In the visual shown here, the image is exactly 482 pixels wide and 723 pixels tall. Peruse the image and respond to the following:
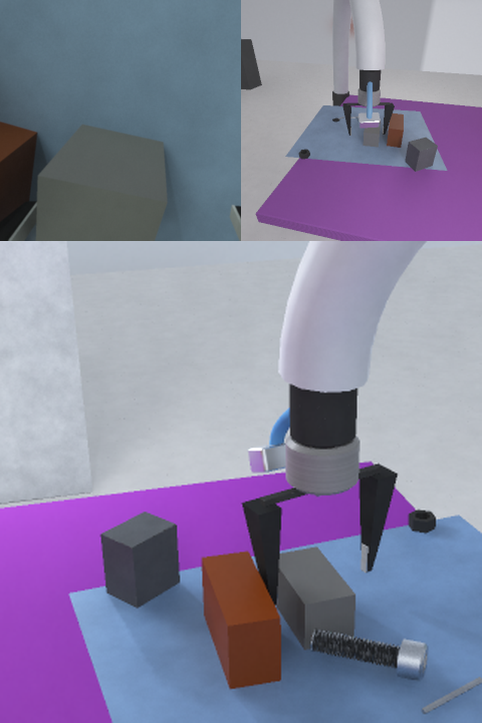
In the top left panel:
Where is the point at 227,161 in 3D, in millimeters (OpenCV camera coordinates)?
(63, 24, 113)

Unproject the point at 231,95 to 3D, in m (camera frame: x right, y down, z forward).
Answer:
(0.057, -0.013, 0.099)

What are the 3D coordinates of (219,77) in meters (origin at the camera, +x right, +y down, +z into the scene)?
(0.050, -0.021, 0.097)

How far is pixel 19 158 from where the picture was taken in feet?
0.376

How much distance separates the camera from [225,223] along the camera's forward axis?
130mm

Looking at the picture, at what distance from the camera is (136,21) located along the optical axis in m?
0.095

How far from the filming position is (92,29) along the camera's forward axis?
100 millimetres

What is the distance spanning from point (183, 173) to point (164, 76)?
2.35 inches

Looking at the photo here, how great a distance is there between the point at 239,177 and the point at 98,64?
0.103m

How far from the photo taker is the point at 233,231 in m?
0.132

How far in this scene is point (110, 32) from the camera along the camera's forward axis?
9.9cm

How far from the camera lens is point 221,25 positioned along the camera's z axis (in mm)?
89

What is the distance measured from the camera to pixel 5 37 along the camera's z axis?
0.108 meters

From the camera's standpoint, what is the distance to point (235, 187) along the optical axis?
0.389ft
